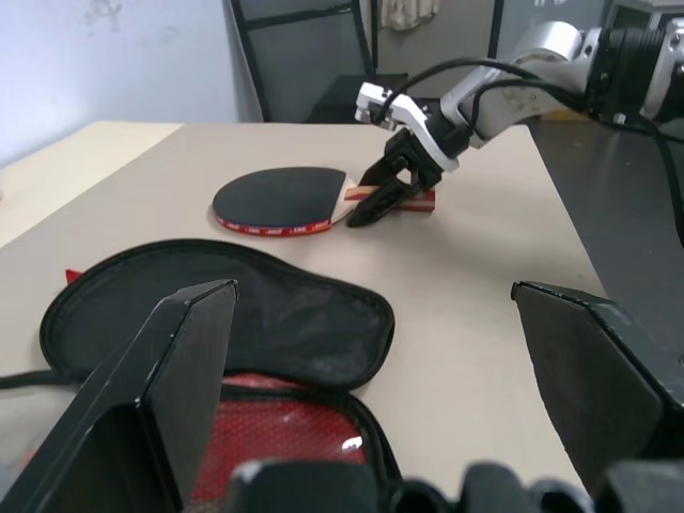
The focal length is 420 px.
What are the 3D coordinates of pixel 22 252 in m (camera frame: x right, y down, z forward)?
(-0.349, -0.005, 0.458)

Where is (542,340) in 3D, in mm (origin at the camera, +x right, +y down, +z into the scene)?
(43, 18, 90)

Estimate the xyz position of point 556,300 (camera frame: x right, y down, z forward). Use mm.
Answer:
(44, 9, 85)

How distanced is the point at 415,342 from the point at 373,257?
118 mm

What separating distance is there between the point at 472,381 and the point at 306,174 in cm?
36.2

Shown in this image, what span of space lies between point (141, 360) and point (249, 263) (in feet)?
1.130

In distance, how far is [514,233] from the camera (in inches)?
16.99

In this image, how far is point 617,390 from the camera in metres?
0.066

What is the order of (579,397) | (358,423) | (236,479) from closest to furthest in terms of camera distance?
(236,479) < (579,397) < (358,423)

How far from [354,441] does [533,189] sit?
395 millimetres

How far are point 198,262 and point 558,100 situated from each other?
1.133 ft

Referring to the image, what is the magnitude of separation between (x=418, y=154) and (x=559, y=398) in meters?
0.363

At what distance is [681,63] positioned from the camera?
11.04 inches

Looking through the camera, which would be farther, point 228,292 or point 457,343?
point 457,343

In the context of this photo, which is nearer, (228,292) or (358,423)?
(228,292)

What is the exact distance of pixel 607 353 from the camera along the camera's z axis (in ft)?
0.224

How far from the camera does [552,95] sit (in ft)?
1.084

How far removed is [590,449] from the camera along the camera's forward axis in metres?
0.072

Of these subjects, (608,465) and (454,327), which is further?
(454,327)

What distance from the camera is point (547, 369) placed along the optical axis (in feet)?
0.288

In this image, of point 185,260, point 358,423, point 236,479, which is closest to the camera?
point 236,479

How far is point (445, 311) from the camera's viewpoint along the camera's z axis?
344 mm

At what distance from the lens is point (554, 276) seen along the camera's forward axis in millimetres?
372
